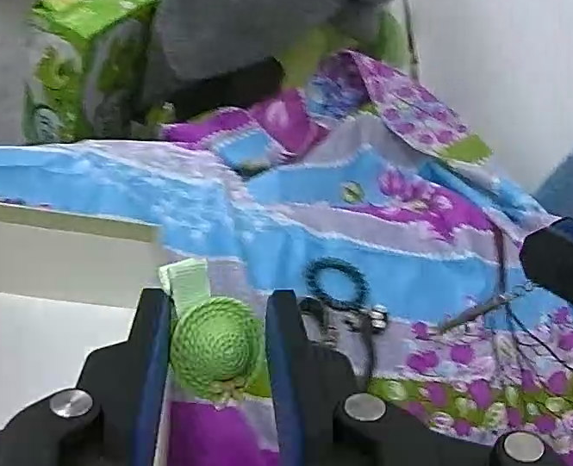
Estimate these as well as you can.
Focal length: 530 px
Input: From this vantage point, how far off is the floral cloth at [220, 461], in m? Number only.
Output: 0.313
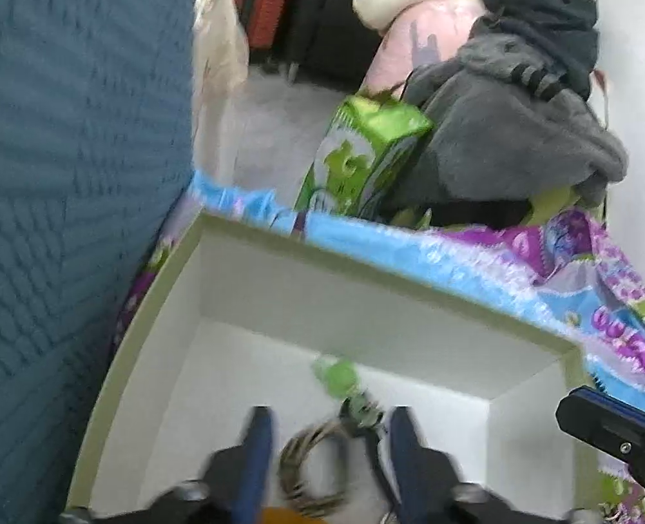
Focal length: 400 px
Input: From this vantage point, how far off is the black rhinestone hair clip at [374, 453], in m? Number only.
Output: 0.238
